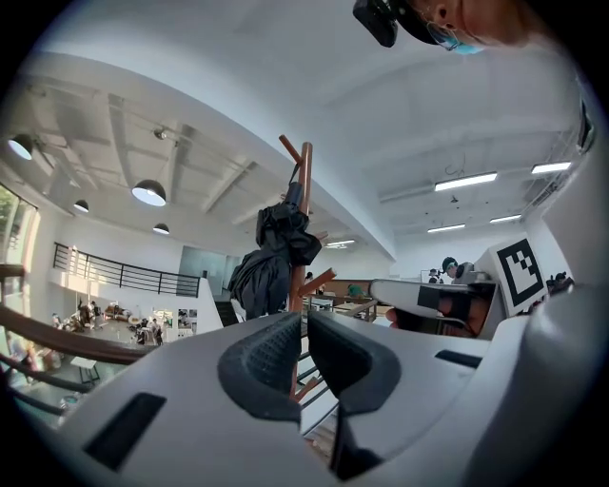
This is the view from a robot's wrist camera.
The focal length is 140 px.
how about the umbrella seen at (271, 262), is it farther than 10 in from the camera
No.
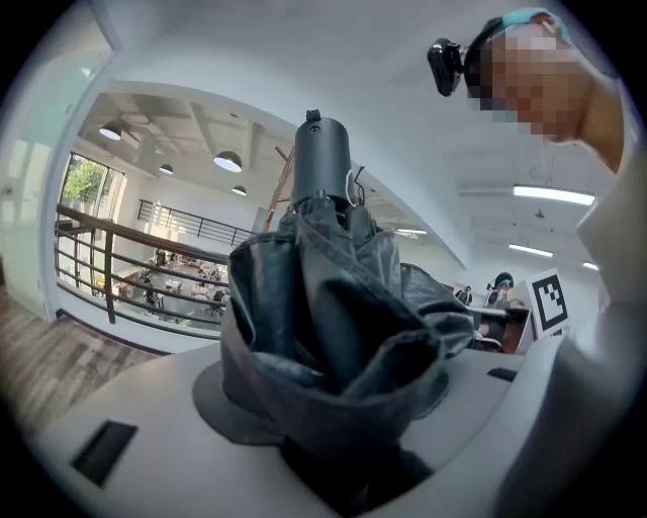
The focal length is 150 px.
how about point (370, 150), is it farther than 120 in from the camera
No.
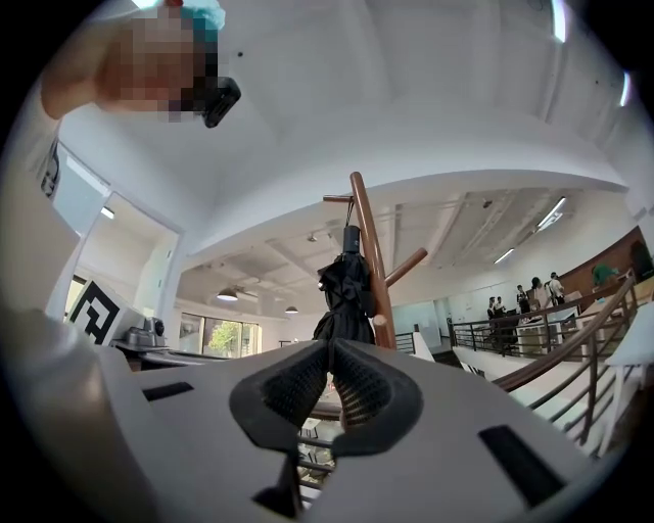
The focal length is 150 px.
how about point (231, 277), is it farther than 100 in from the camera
Yes.
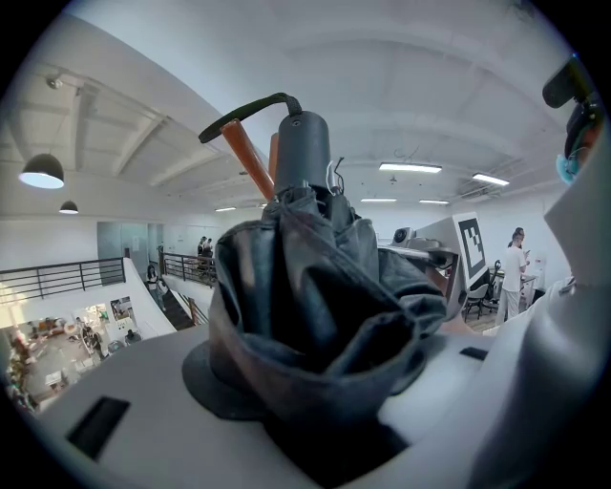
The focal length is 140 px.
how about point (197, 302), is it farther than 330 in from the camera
No.
